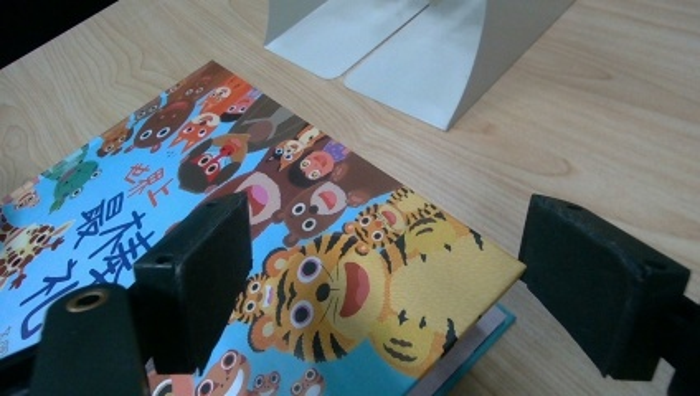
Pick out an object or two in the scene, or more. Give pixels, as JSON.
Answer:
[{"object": "book", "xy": [372, 281]}]

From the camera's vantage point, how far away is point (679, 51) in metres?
0.180

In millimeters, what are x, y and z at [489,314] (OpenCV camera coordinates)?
(51, 43, 131)

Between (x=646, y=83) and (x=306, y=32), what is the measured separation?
0.220 meters

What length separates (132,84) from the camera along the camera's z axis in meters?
0.309

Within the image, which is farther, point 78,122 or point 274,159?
point 78,122

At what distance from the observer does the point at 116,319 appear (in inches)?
2.16

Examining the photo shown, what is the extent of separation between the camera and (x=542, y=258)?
0.284 feet

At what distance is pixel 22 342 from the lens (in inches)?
6.50

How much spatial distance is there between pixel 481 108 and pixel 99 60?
375 millimetres

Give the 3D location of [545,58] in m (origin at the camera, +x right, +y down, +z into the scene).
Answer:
(0.110, -0.078, 0.200)

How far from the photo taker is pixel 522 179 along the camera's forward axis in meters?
0.161

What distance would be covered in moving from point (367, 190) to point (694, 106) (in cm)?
15.2

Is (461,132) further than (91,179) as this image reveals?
No

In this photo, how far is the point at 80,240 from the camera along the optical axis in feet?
0.642

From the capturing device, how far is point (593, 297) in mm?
71

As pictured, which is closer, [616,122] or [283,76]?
[616,122]

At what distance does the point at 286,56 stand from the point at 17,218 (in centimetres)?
20.4
